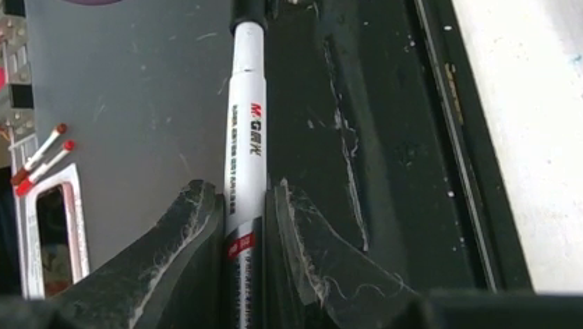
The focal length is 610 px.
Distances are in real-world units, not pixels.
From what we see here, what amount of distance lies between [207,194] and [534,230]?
22.2cm

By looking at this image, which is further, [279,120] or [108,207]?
[108,207]

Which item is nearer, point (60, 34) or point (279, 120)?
point (279, 120)

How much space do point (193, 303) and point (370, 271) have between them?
28mm

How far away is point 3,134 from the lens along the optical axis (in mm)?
768

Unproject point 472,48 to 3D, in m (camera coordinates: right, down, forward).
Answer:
(0.095, -0.062, 0.323)

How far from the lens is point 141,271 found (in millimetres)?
87

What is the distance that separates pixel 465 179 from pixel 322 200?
98mm

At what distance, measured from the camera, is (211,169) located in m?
0.474

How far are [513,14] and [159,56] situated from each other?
0.316 meters

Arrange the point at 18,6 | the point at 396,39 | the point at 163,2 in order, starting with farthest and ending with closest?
the point at 18,6 > the point at 163,2 > the point at 396,39

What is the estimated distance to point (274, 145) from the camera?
423mm

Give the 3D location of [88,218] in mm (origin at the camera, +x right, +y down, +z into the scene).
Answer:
(-207, 54, 612)

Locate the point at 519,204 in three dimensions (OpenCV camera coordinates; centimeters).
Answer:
(11.2, 1.9, 30.8)

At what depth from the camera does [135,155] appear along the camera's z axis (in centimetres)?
55.1

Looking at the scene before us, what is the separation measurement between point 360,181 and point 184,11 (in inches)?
8.97

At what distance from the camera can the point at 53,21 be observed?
67.6 centimetres

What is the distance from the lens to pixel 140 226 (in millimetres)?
545

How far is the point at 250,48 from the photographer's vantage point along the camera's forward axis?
0.165m

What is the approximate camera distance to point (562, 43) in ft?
0.955

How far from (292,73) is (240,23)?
0.791 feet

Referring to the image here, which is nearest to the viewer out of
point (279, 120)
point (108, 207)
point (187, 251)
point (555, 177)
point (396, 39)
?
point (187, 251)

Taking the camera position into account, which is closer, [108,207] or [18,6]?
[108,207]
